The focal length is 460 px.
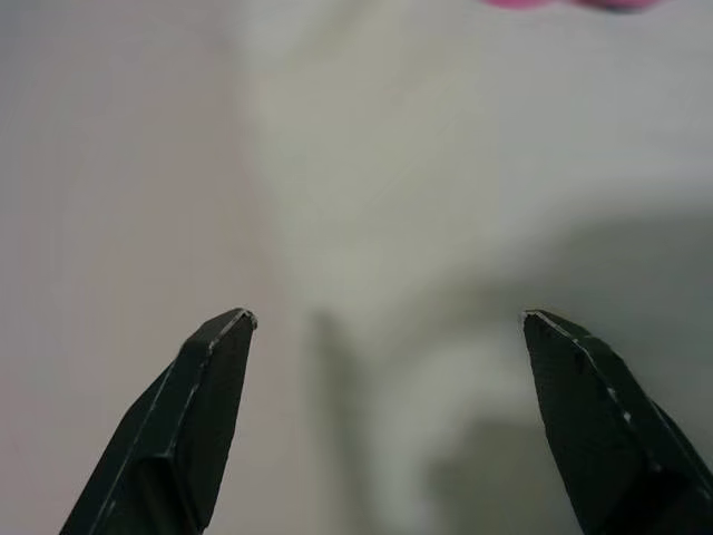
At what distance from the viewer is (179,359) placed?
82 mm

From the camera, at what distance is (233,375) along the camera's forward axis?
0.308 feet

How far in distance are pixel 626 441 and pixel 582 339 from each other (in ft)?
0.068

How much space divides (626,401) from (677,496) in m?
0.014

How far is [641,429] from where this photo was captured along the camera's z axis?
2.70 inches

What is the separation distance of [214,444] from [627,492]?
69 millimetres

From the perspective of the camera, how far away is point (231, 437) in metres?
0.096

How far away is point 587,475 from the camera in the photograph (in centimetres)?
8.0

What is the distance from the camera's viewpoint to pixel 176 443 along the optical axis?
6.7 cm

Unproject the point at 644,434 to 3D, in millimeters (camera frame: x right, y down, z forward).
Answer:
(43, 25, 68)

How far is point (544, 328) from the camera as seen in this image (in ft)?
0.326

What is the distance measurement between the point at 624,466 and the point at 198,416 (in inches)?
2.69

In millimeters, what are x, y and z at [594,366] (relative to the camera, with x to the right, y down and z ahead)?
(42, 18, 79)

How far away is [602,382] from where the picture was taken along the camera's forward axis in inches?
3.03

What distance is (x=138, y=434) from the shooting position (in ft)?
0.224

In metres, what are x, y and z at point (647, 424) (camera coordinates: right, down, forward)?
(0.045, 0.024, 0.069)
